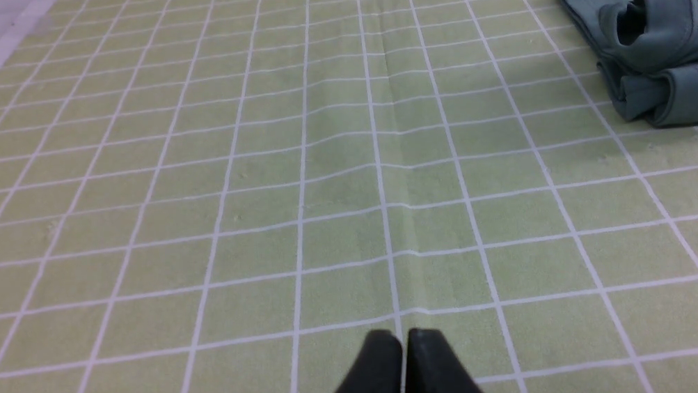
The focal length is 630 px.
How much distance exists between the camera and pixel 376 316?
11.44 inches

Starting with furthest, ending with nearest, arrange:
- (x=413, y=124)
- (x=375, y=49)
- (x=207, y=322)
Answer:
(x=375, y=49) → (x=413, y=124) → (x=207, y=322)

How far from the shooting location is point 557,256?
0.299 meters

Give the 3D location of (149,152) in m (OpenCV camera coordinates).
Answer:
(-0.134, -0.029, 0.435)

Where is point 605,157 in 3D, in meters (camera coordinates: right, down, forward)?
(0.147, -0.022, 0.353)

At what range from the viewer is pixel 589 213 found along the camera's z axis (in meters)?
0.319

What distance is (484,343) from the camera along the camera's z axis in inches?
10.49

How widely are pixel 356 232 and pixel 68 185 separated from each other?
0.662 ft

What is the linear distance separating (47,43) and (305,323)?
1.511 feet

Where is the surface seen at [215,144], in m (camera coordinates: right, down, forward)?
(-0.089, -0.035, 0.430)

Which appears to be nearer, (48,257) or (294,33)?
(48,257)

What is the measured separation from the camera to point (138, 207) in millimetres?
386

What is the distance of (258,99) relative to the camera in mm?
471

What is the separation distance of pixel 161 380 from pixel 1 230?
0.175 m

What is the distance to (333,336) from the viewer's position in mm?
285

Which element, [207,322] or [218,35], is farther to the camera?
[218,35]

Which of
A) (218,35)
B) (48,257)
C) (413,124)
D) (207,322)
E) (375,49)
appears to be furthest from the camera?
(218,35)

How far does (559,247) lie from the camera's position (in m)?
0.304

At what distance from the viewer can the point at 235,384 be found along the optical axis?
0.274 meters

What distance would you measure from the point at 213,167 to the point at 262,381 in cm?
17.5

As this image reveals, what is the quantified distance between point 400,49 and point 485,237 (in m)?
0.227

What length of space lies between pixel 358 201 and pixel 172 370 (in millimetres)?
133

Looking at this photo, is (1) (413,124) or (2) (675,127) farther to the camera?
(1) (413,124)
